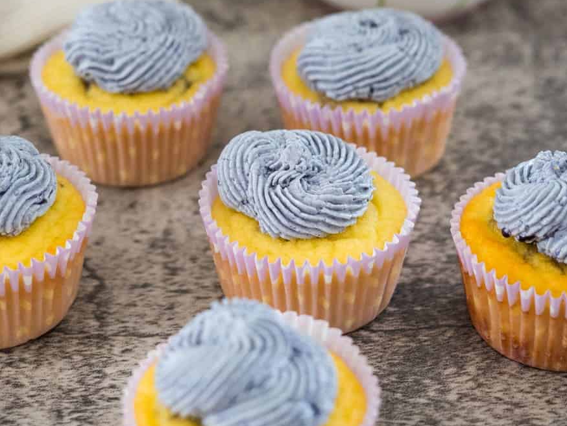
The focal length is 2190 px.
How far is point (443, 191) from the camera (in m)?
0.781
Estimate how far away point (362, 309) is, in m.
0.704
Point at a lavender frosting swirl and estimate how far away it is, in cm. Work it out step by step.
Location: (246, 375)
Edges: (162, 352), (333, 403)
Apparent span = √((333 - 162)² + (403 - 352)²) = 178 px
Actual span ≈ 4.9 cm
Distance from the camera = focal length × actual span / apparent span = 2190 × 4.9 / 178 = 60.3 cm
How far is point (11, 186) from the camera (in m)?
0.694
